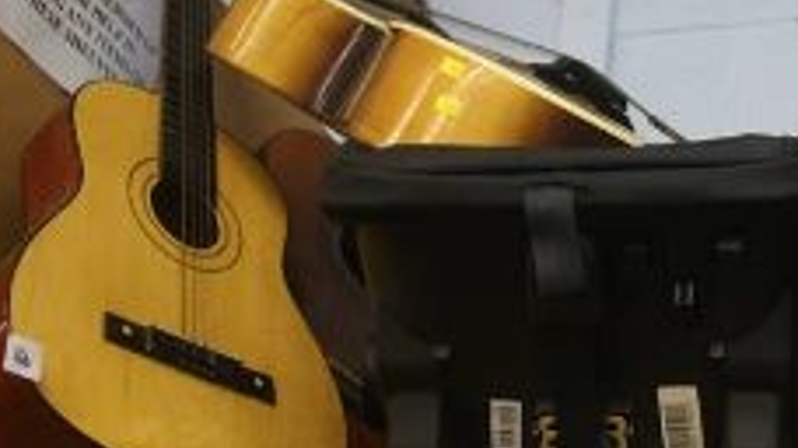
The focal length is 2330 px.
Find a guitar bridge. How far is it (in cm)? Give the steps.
Pixel: (190, 358)
Opposite edges: (106, 323), (274, 393)
Apparent size = √((274 - 106)² + (393 - 323)²) = 182 px
Real size ≈ 20.3 cm
Depth = focal length × real size / apparent size = 2330 × 20.3 / 182 = 259.9 cm
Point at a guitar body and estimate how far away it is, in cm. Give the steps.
Pixel: (390, 75)
Opposite edges: (222, 19), (631, 141)
Apparent size = √((631 - 222)² + (141 - 19)²) = 427 px
Real size ≈ 52.1 cm
Depth = focal length × real size / apparent size = 2330 × 52.1 / 427 = 284.3 cm
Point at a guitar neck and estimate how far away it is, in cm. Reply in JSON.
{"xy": [187, 89], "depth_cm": 301.4}
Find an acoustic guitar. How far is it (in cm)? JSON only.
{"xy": [145, 278], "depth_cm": 263.8}
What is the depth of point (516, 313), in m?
2.410
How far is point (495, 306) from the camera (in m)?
2.413
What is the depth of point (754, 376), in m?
2.377
